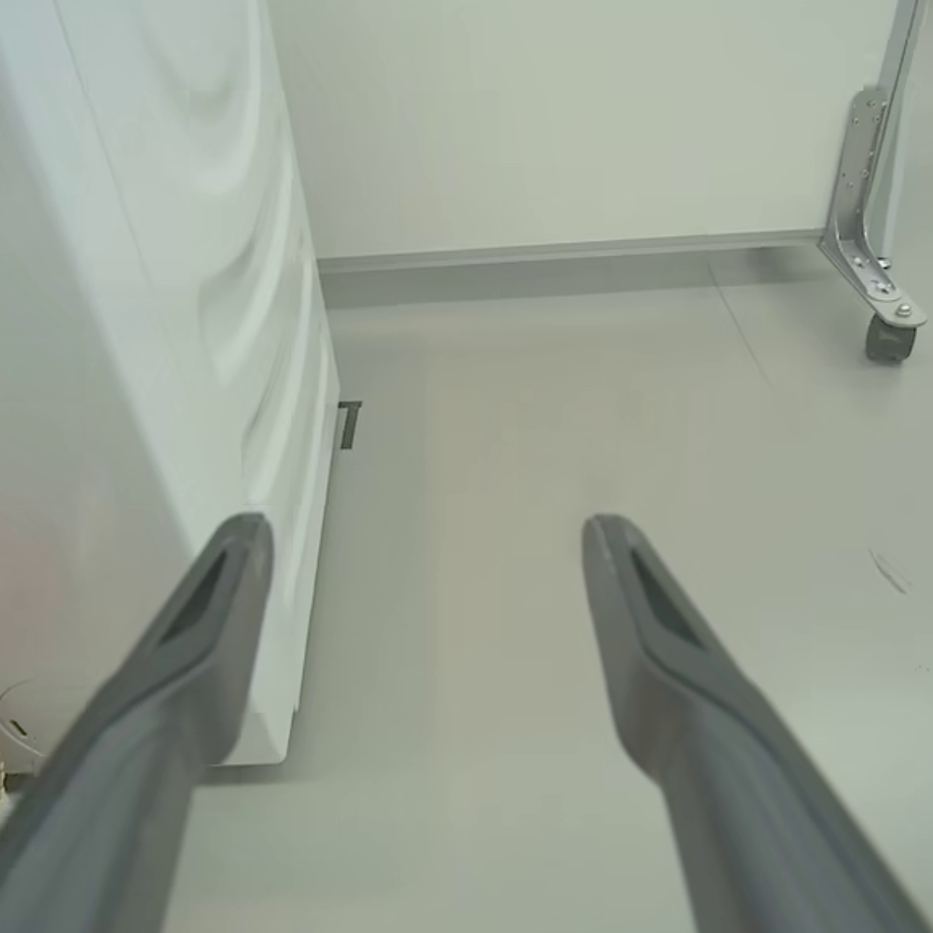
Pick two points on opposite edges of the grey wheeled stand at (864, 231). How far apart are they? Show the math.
True size ≈ 25.1 cm
Edges: (847, 124), (886, 364)
Size in the image = √((886 - 847)² + (364 - 124)²) = 243 px
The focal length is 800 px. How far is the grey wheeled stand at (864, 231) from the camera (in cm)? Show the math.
Depth = focal length × true size / size in the image = 800 × 25.1 / 243 = 82.6 cm
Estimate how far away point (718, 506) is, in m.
0.681
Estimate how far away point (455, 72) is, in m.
0.793
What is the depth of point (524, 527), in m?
0.683
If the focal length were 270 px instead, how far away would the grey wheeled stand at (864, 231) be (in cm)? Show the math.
Depth = focal length × true size / size in the image = 270 × 25.1 / 243 = 27.9 cm
